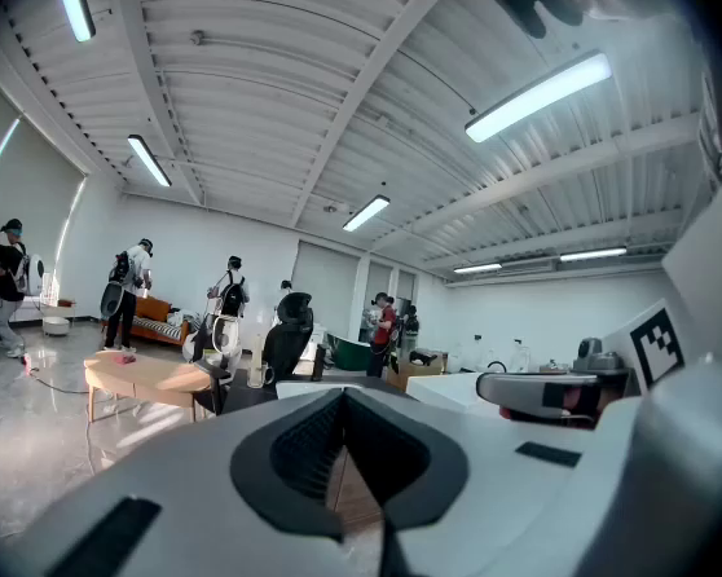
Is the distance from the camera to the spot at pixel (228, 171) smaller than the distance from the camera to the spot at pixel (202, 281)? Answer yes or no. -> Yes.
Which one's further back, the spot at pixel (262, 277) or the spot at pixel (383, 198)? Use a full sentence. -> Measured from the camera, the farther of the spot at pixel (262, 277) and the spot at pixel (383, 198) is the spot at pixel (262, 277).
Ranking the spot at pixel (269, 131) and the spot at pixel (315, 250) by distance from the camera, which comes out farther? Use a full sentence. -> Of the spot at pixel (269, 131) and the spot at pixel (315, 250), the one with the larger depth is the spot at pixel (315, 250).
